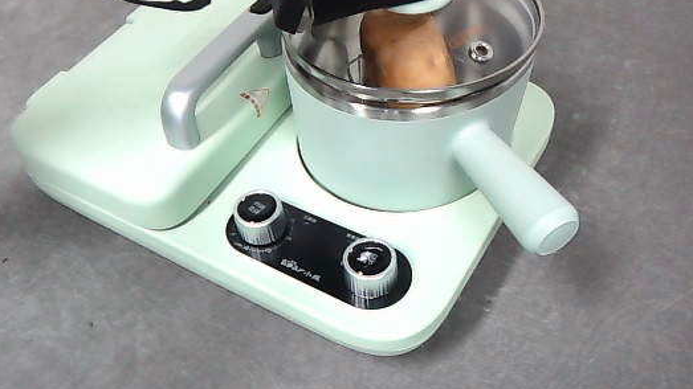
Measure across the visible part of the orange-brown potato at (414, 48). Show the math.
Physical size ≈ 5.2 cm
Edge pixels: (362, 48), (447, 48)
Size in pixels = 447 - 362 = 85 px
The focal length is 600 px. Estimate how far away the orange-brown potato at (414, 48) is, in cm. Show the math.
Distance from the camera = focal length × physical size / size in pixels = 600 × 5.2 / 85 = 36.7 cm
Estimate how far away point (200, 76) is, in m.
0.392
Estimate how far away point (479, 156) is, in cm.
33.6
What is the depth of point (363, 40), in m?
0.375
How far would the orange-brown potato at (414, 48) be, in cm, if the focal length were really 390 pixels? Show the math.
Distance from the camera = focal length × physical size / size in pixels = 390 × 5.2 / 85 = 23.9 cm
